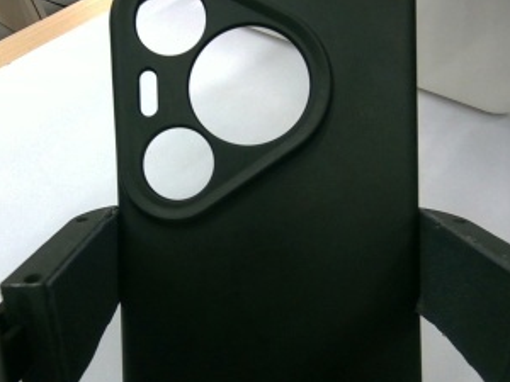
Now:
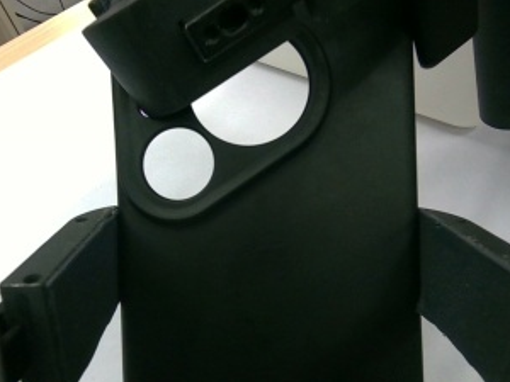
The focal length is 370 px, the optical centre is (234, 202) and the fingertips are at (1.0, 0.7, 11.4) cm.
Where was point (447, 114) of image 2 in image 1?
[480, 100]
